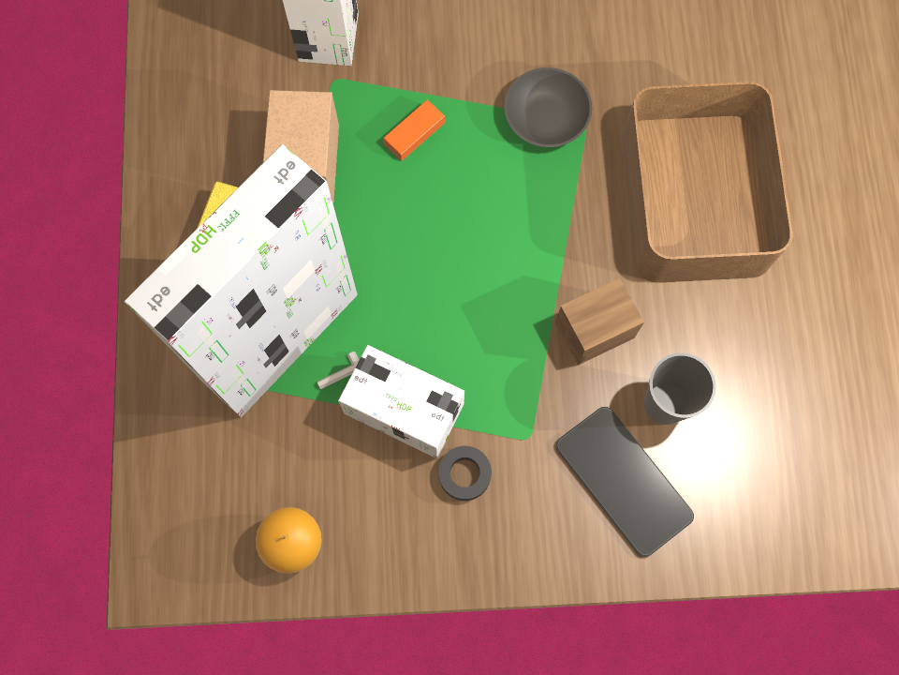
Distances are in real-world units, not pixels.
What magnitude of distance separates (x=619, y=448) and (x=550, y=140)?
1.212 ft

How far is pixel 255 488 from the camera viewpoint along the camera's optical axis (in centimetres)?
116.1

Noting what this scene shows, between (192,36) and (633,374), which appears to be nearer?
(633,374)

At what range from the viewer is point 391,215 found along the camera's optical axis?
1.243 meters

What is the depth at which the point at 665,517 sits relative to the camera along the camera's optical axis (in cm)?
114.4

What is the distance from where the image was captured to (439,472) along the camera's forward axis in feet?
3.760

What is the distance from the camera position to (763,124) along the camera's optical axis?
4.015 ft

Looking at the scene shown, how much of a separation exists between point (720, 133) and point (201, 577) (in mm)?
772

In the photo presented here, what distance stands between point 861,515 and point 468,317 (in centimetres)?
47.3

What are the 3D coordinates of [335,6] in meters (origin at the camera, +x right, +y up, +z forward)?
(-0.124, 0.360, 1.172)

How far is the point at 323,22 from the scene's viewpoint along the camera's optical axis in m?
1.205

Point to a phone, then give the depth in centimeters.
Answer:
[625, 481], 115.5 centimeters

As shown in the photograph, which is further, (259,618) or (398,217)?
(398,217)

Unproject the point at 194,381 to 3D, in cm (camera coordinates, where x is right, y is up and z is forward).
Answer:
(-28.2, -4.8, 119.2)

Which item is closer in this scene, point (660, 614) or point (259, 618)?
point (259, 618)

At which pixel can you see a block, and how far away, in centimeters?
(414, 130), 125.1 centimeters

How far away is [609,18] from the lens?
131.2 centimetres

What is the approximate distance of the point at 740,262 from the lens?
117.0 centimetres

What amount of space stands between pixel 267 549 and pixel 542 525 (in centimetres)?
29.1
